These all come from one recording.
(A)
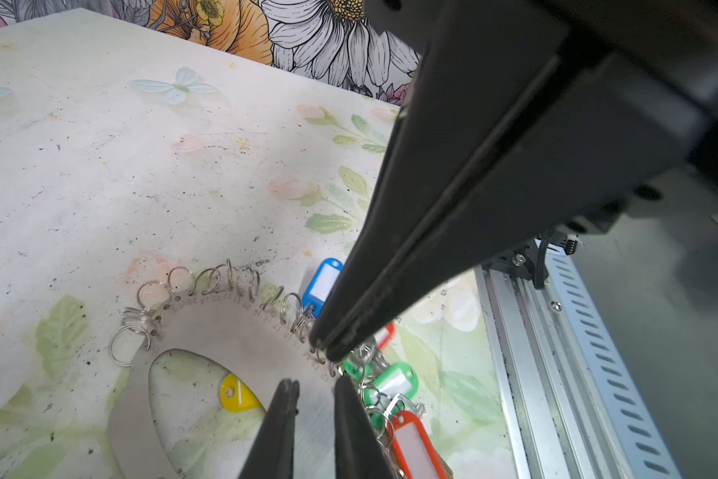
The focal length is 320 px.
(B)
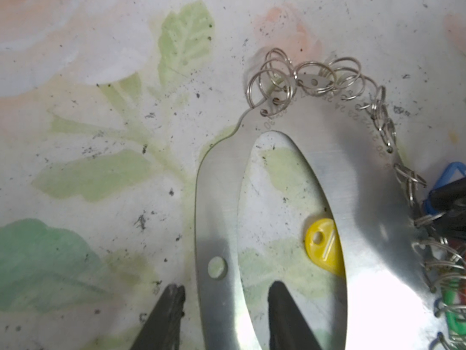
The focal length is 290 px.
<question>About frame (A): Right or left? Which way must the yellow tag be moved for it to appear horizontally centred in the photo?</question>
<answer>right</answer>
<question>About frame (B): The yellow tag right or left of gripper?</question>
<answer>right</answer>
